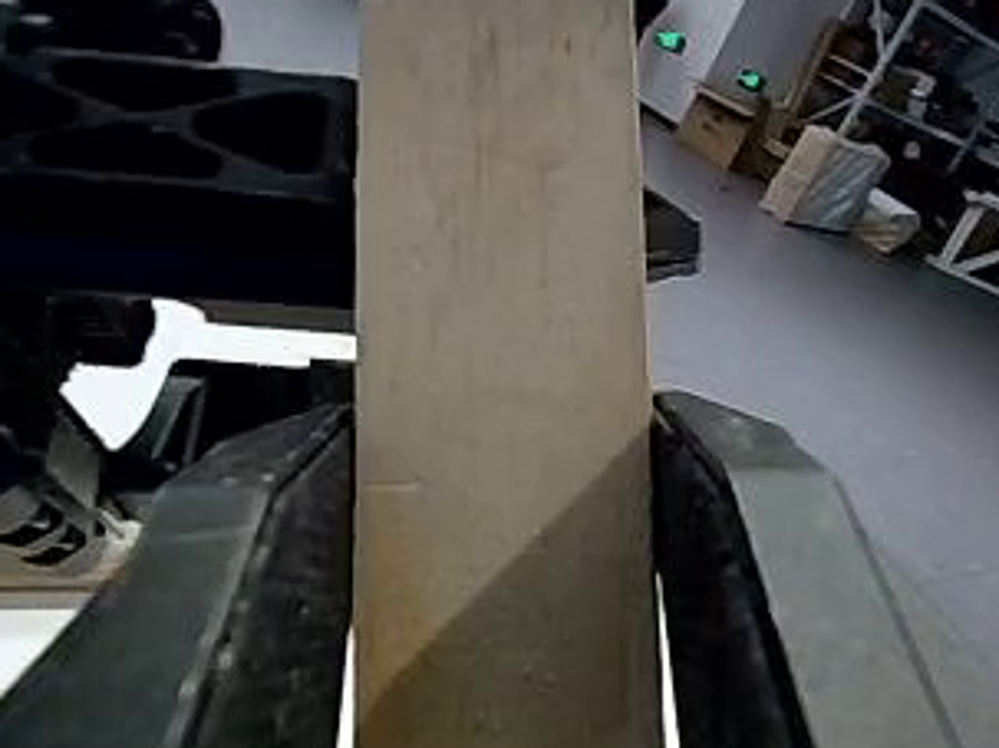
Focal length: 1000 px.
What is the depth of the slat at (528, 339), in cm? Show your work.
Physical span ~ 2.9 cm
Opposite edges: (361, 339), (647, 339)
Span in pixels = 647 - 361 = 286 px
Depth = focal length * physical span / span in pixels = 1000 * 2.9 / 286 = 10.1 cm
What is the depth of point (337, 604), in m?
0.088
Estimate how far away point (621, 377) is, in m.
0.098
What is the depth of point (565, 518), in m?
0.095
